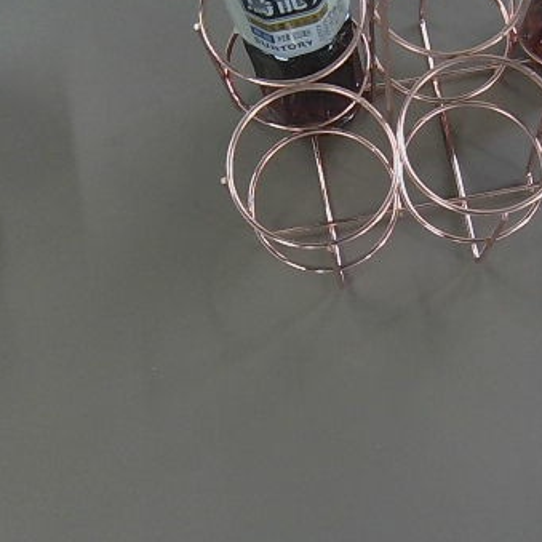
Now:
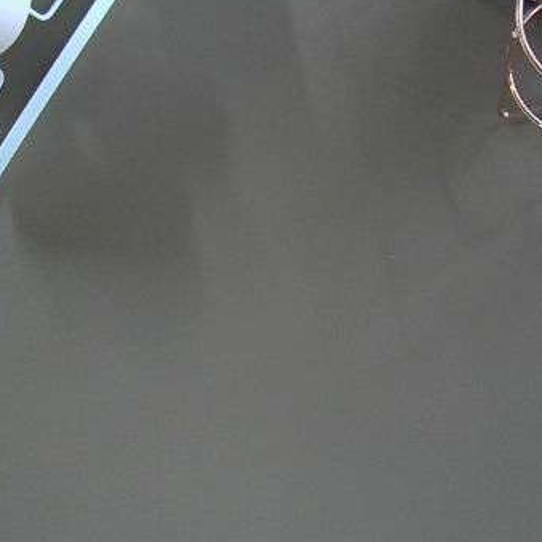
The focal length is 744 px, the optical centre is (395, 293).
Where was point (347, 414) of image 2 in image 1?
[97, 527]
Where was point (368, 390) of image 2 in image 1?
[119, 503]
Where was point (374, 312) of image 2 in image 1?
[131, 424]
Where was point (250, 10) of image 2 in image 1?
[33, 122]
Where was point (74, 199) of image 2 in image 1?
out of view
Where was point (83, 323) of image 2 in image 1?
out of view
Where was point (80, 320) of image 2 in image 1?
out of view
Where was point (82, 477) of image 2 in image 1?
out of view
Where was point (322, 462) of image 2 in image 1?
out of view
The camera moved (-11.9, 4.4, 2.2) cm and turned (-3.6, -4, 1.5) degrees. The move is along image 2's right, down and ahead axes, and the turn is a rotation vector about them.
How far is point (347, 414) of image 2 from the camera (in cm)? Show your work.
Same point in image 1: (97, 527)
Lens distortion: small
Without the rotation = (97, 527) rotated by (3.6, 4, -1.5) degrees = (166, 478)
Disparity in x = 166 - 347 = -181 px
Pixels from centre = 166 - 395 = -229 px
Depth = (focal length · move right - pixels from centre · move ahead) / disparity = (744 · (-11.9) - (-229) · 2.2) / (-181) = (-8853.6 - (-503.8)) / (-181) = -8349.8 / (-181) = 46.1 cm
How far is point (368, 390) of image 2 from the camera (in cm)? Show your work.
Same point in image 1: (119, 503)
Lens distortion: small
Without the rotation = (119, 503) rotated by (3.6, 4, -1.5) degrees = (185, 455)
Disparity in x = 185 - 368 = -183 px
Pixels from centre = 185 - 395 = -210 px
Depth = (focal length · move right - pixels from centre · move ahead) / disparity = (744 · (-11.9) - (-210) · 2.2) / (-183) = (-8853.6 - (-462)) / (-183) = -8391.6 / (-183) = 45.9 cm
